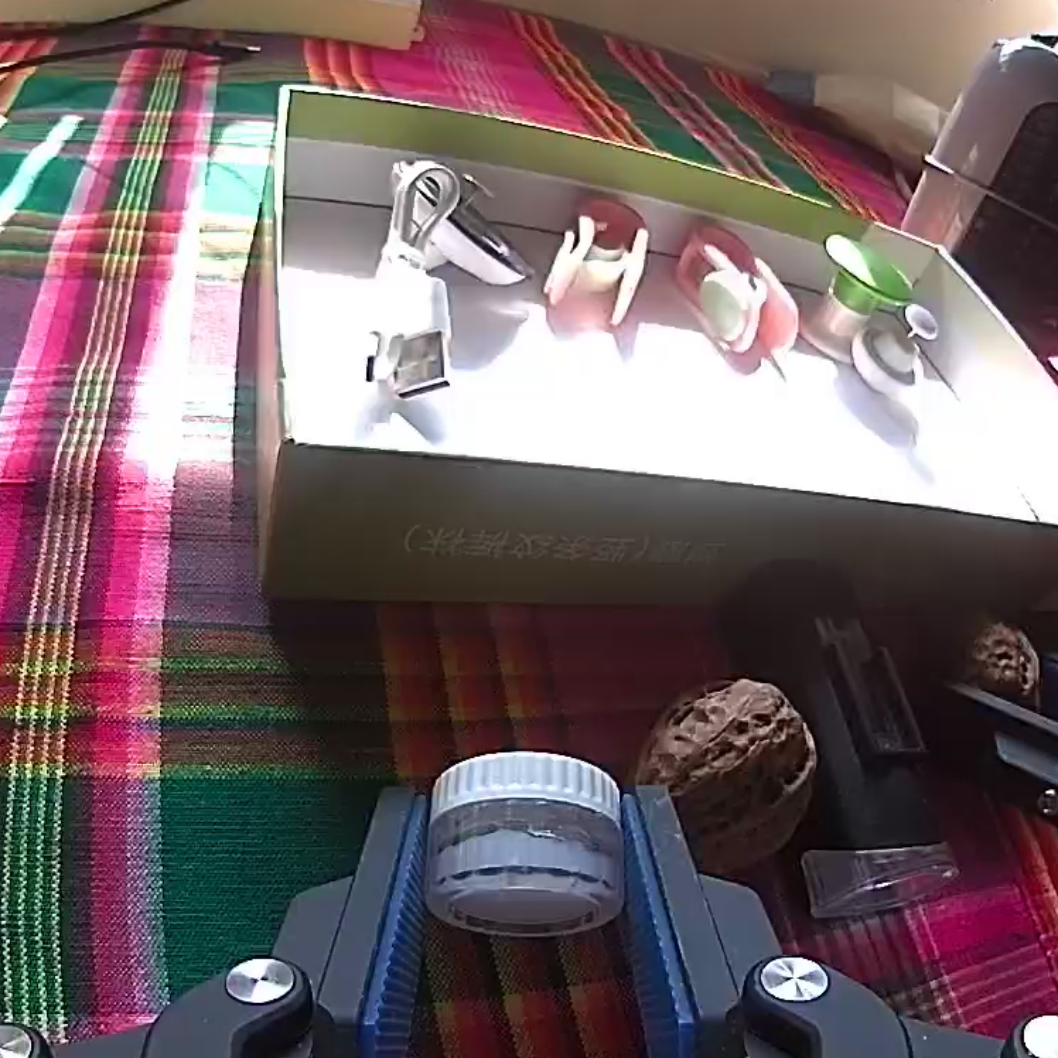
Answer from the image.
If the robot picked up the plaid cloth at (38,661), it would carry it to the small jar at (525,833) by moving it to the right in the frame.
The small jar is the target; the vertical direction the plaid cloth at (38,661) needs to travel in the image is down.
